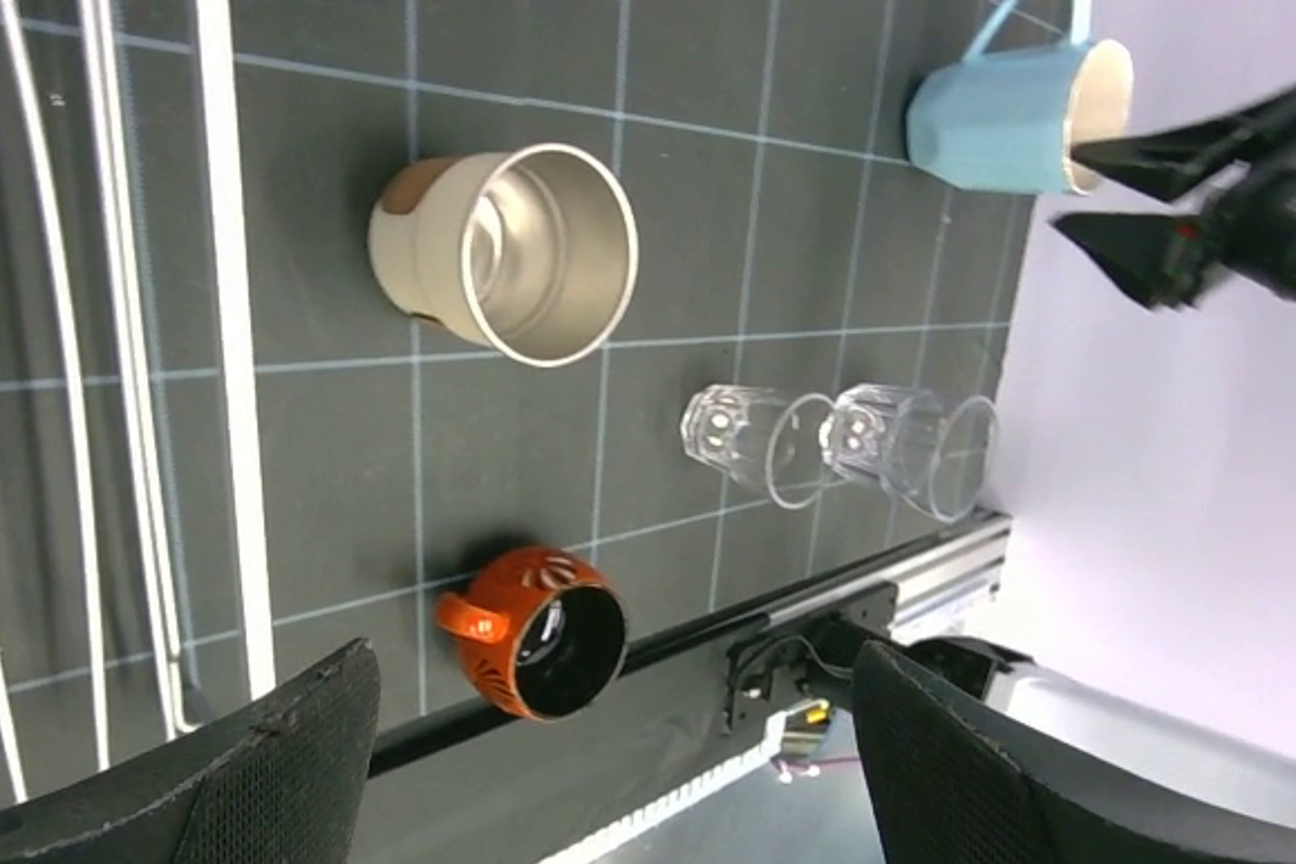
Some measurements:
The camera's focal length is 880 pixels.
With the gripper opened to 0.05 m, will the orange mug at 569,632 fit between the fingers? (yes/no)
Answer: No.
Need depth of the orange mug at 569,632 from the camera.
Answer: 0.456 m.
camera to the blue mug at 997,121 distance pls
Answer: 0.510 m.
